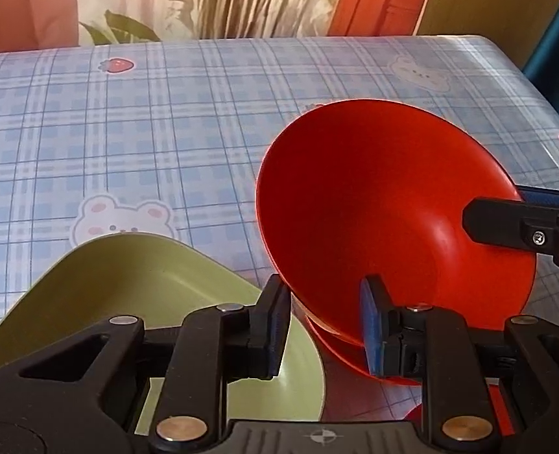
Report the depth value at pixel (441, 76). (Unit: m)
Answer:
0.434 metres
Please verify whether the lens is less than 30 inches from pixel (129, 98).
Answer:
yes
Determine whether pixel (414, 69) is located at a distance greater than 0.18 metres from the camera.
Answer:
yes
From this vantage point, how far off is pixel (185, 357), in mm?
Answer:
82 millimetres
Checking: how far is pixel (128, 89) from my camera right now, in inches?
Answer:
13.7 inches
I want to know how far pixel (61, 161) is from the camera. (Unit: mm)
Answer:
295 millimetres
